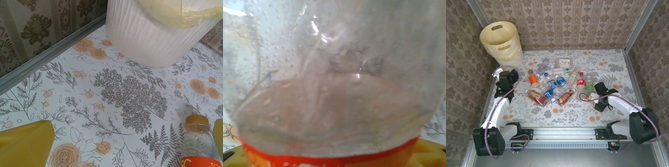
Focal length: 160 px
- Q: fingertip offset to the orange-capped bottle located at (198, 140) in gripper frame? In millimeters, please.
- Right 108 millimetres, down 146 millimetres, forward 113 millimetres
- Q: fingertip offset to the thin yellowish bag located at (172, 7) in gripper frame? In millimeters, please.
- Right 45 millimetres, up 55 millimetres, forward 124 millimetres
